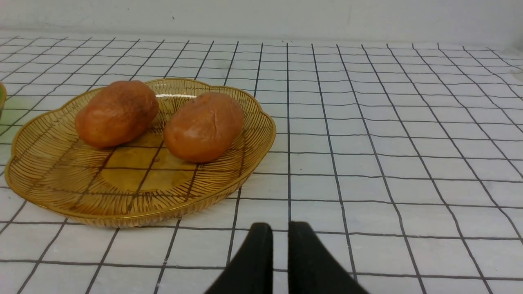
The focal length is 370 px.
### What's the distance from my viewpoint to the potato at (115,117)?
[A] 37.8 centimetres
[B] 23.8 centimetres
A

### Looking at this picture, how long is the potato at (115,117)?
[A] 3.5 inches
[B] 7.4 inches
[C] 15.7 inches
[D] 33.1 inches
A

